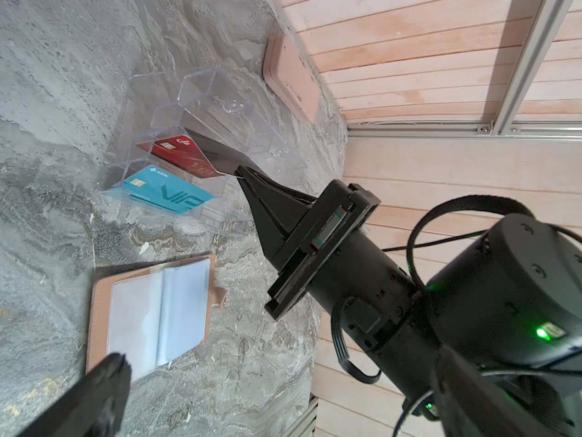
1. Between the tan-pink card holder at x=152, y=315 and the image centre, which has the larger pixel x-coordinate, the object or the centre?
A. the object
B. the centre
B
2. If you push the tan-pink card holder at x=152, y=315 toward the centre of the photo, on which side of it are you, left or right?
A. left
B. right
A
